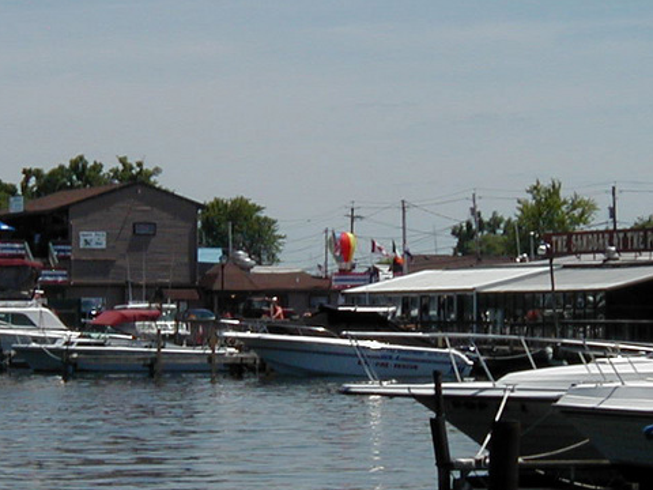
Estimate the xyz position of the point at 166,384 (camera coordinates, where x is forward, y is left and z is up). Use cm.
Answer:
(6026, 566, -494)

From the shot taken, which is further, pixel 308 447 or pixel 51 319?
pixel 51 319

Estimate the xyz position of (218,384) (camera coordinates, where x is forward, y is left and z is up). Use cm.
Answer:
(5978, 380, -489)

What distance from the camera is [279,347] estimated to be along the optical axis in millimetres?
63488

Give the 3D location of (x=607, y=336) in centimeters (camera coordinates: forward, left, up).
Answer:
(5726, -938, -307)

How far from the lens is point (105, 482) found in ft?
92.8

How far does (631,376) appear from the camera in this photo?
24543mm

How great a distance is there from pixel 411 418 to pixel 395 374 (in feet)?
38.9

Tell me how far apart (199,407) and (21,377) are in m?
18.2

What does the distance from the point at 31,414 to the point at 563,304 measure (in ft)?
76.7

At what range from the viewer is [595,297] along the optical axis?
6329cm

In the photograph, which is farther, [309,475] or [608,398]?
[309,475]

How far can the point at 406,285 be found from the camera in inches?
2705

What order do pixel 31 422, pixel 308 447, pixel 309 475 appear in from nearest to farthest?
pixel 309 475 < pixel 308 447 < pixel 31 422

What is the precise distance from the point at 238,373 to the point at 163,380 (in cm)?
355

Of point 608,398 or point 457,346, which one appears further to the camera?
point 457,346

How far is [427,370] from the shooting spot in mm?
55314

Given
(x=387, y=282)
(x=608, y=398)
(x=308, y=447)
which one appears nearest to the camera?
(x=608, y=398)

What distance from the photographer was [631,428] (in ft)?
74.4

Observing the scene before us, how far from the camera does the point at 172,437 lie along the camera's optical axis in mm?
37622

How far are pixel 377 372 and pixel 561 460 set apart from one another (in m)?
31.7

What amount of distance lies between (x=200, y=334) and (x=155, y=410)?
33.1 meters

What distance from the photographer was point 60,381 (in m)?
62.0
